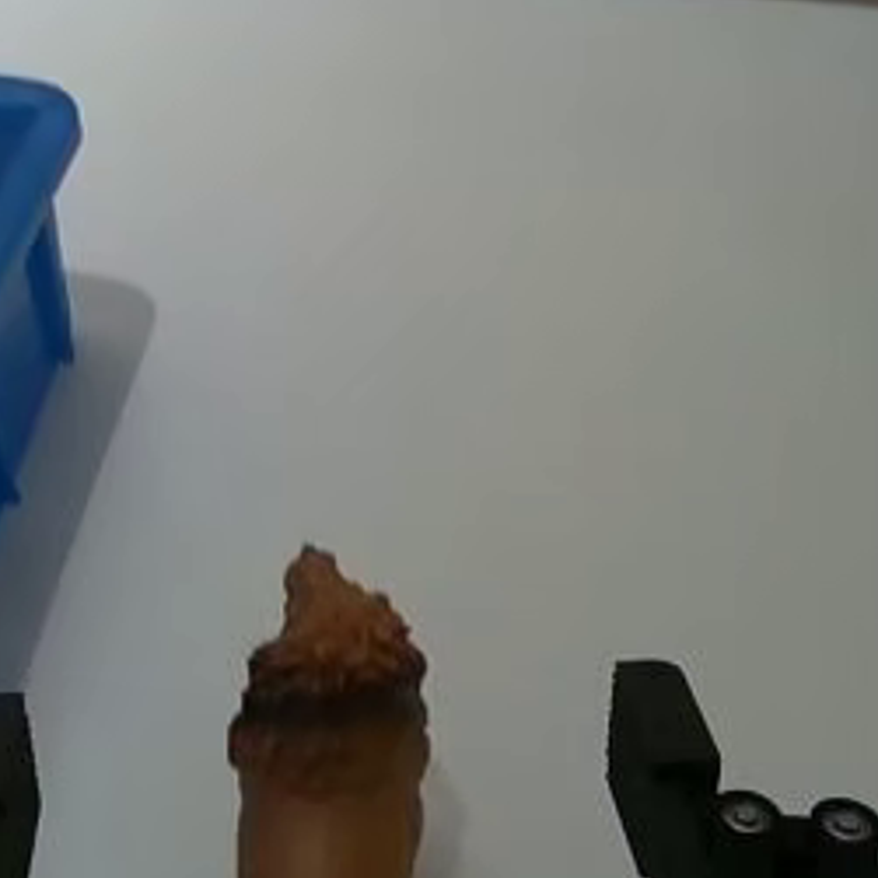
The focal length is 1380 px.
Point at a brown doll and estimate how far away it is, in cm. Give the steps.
Pixel: (330, 729)
Edges: (239, 776), (421, 776)
Span in pixels = 421 - 239 = 182 px
Physical span ~ 3.0 cm
Distance = focal length * physical span / span in pixels = 1380 * 3.0 / 182 = 22.7 cm
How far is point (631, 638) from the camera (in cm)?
30.2
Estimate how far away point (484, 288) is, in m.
0.377
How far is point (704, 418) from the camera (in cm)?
34.4
